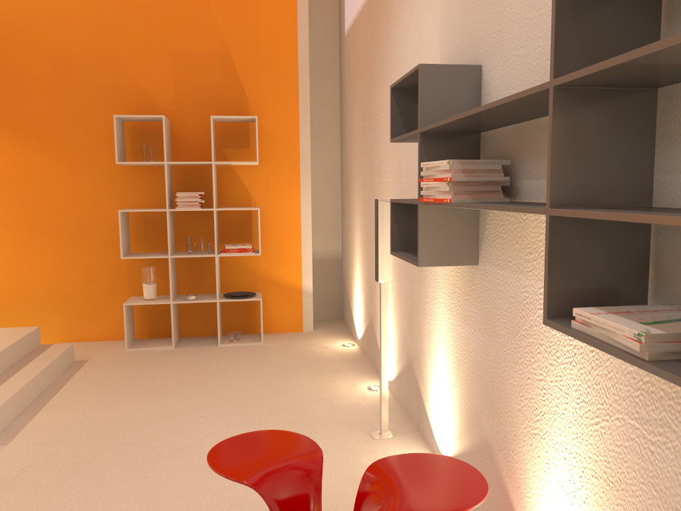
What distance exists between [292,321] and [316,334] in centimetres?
28

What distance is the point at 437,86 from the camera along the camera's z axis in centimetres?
229

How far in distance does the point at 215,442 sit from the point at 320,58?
4086 millimetres

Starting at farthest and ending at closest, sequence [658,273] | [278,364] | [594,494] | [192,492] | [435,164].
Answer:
[278,364] > [192,492] > [435,164] > [594,494] > [658,273]

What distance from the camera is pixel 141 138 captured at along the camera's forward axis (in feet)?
17.4

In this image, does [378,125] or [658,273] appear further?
[378,125]

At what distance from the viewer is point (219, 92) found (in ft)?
17.6

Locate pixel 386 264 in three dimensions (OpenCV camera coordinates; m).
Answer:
(0.25, 0.05, 3.16)

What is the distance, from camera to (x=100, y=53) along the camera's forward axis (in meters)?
5.18

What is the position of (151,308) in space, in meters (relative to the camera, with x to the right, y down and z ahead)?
(-1.75, 0.49, 5.48)

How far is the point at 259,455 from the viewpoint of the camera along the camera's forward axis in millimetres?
2055

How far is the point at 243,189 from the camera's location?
5.49m

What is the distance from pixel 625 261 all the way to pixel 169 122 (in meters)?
4.64

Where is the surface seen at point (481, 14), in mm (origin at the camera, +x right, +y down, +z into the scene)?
(549, -934, 2292)

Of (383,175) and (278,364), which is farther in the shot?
(278,364)

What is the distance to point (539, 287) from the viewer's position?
74.5 inches

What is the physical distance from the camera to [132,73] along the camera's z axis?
5235 mm

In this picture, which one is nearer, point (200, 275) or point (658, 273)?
point (658, 273)

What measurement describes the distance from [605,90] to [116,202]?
480cm

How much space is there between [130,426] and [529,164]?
8.95 ft

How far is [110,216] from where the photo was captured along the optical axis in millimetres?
5338

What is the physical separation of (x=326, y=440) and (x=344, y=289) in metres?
2.83

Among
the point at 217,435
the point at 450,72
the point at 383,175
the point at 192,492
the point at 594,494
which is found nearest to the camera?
the point at 594,494
